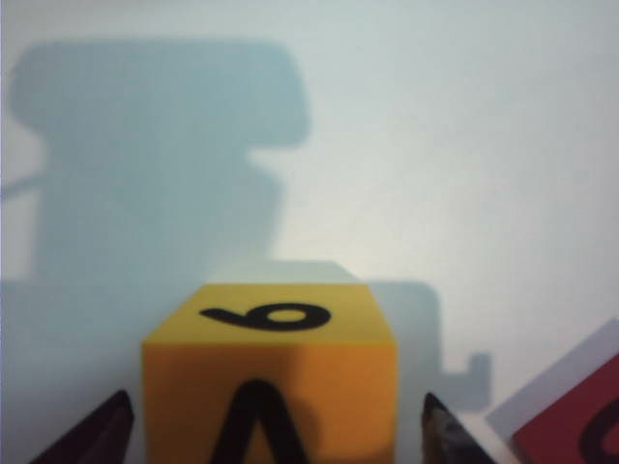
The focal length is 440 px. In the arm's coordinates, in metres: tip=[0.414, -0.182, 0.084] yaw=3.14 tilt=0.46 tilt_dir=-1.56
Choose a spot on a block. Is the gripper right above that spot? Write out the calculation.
Block: at (263, 372)
Spot straight below the gripper: (274, 409)
Error right in the image ≈ -0.001 m
Error up in the image ≈ 0.012 m
Image right, in the arm's axes = (cos(yaw), sin(yaw)) = (cos(3.14), sin(3.14)) = (-1.000, 0.002)
Image up, in the arm's axes = (-sin(yaw), cos(yaw)) = (-0.002, -1.000)
Move = error right * image right + error up * image up = -0.001 * (-1.000, 0.002) + 0.012 * (-0.002, -1.000) = (0.001, -0.012) m
New position = tip + move = (0.414, -0.182) + (0.001, -0.012) = (0.415, -0.194) m
Distance to move = sqrt(0.001^2 + (-0.012)^2) = 0.012 m
Lined up (within 0.02 m)? 0.012 < 0.02, so yes
